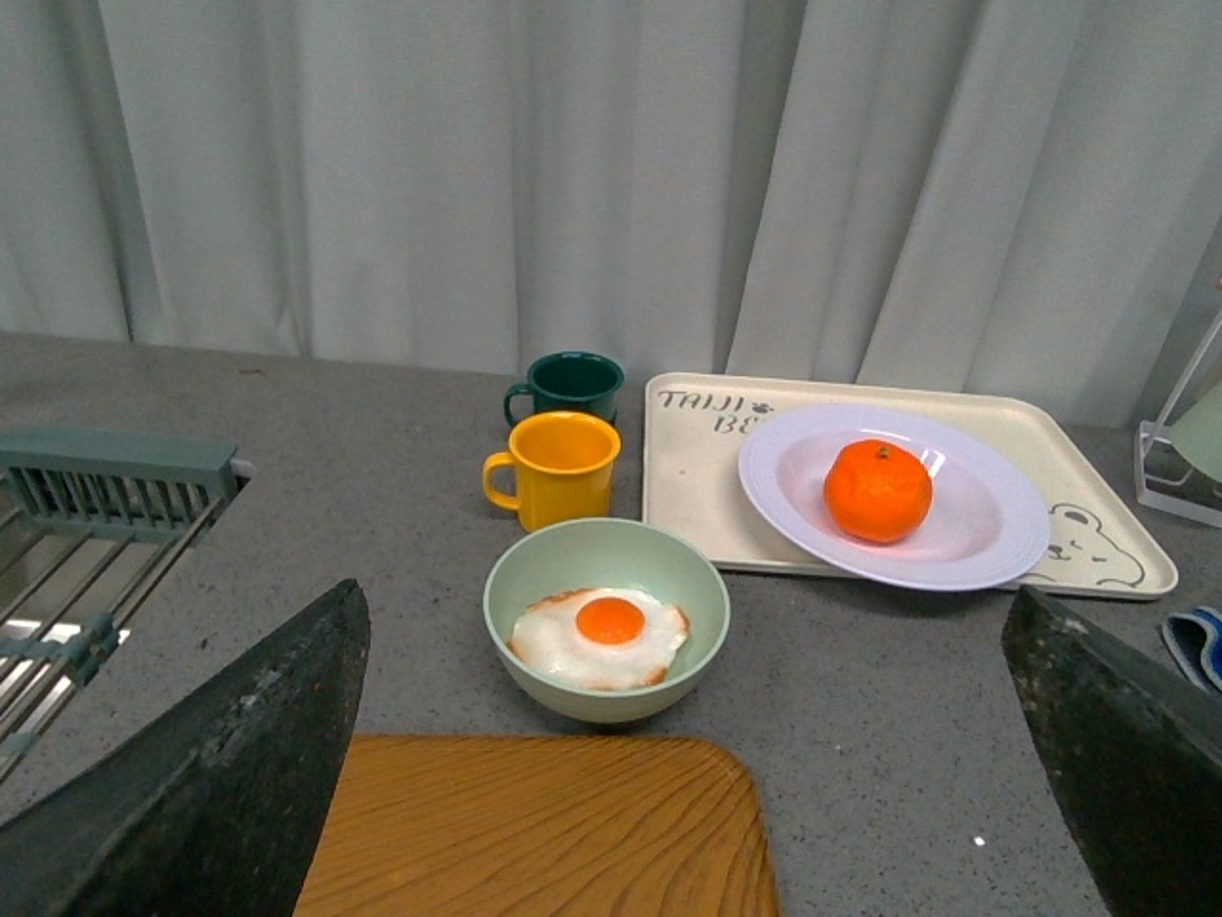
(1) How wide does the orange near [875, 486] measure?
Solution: approximately 2.8 inches
